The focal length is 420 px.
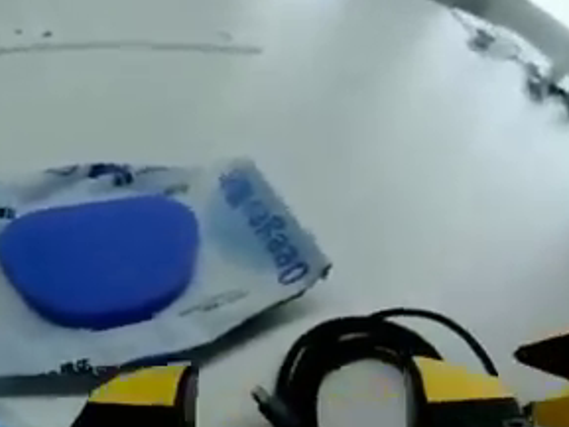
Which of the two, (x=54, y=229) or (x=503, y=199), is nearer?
(x=54, y=229)

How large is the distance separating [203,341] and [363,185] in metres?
0.191

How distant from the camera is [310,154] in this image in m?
0.330

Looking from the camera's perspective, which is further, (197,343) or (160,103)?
(160,103)

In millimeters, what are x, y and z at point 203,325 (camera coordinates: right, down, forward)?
(-37, 51, 184)

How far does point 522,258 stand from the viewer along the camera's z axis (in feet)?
1.072

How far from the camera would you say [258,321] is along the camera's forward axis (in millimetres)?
211

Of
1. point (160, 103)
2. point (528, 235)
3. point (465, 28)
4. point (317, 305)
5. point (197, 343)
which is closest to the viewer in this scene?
point (197, 343)

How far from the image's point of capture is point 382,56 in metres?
0.563

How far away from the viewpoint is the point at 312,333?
0.691 ft

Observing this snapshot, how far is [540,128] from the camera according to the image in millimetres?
616

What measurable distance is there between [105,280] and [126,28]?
31.8 centimetres

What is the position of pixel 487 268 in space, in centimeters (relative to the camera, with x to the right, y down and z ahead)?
(16.0, 4.5, 30.2)

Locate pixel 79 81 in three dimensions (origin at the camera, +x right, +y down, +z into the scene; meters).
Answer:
(-0.169, -0.106, 0.302)

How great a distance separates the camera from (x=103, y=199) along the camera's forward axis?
22.1 centimetres

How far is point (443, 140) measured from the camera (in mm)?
431

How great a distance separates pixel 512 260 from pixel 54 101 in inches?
15.54

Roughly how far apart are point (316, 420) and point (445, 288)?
14.6 cm

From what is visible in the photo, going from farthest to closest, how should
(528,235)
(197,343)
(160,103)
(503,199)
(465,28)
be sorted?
(465,28), (503,199), (528,235), (160,103), (197,343)

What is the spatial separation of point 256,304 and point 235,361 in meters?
0.030

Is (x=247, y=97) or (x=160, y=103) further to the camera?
(x=247, y=97)

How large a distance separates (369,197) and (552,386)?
20.2 centimetres

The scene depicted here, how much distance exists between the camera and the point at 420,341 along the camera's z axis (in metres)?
0.223
